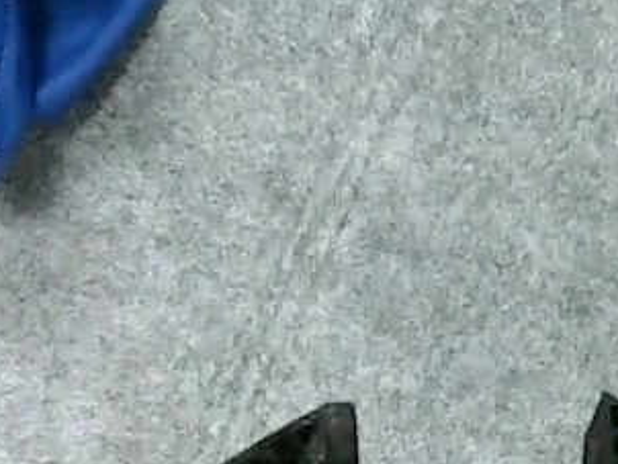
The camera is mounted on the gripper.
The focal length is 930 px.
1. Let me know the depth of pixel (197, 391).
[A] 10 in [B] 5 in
A
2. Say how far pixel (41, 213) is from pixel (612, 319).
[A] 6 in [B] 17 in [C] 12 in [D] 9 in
A
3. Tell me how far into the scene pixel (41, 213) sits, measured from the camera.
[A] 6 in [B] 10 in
B
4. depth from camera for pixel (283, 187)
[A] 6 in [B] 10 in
B
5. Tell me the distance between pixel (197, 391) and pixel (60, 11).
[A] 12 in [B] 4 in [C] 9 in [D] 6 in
B
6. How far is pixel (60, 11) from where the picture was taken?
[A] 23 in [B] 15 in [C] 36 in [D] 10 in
D
